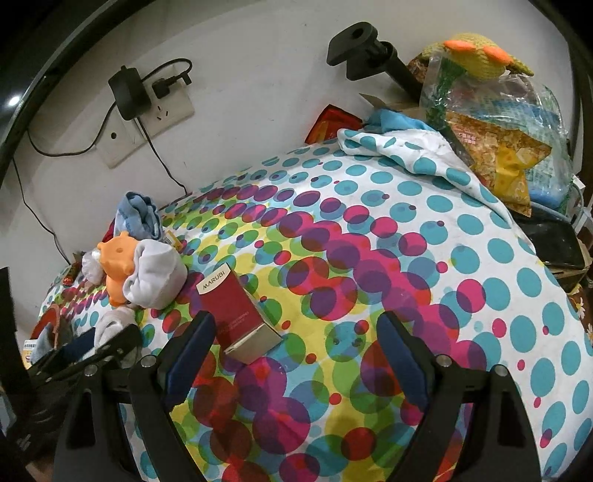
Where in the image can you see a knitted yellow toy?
(479,55)

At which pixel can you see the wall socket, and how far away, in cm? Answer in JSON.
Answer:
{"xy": [152, 114], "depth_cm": 23.0}

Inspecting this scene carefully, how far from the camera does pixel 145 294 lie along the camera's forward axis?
0.527 ft

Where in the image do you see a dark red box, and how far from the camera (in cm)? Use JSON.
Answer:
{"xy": [237, 307], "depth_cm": 12.6}

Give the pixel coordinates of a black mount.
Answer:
(367, 48)

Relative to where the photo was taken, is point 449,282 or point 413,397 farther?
point 449,282

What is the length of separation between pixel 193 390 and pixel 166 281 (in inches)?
3.65

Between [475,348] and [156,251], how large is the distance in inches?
9.39

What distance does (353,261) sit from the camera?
15.9 cm

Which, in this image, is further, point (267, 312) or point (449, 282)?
point (267, 312)

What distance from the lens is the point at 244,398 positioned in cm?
11.5

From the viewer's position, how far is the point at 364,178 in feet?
0.736

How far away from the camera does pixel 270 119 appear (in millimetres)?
289

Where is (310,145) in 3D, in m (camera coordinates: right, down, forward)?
(0.022, -0.160, 0.318)

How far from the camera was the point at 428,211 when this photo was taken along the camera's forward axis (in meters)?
0.167

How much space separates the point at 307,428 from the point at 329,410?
0.016 meters

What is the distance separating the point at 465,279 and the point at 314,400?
0.121 metres

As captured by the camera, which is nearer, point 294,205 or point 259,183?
point 294,205

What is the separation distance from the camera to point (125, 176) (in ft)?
0.926

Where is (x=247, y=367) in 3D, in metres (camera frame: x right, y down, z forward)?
(-0.030, 0.073, 0.128)

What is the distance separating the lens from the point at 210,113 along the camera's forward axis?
262mm
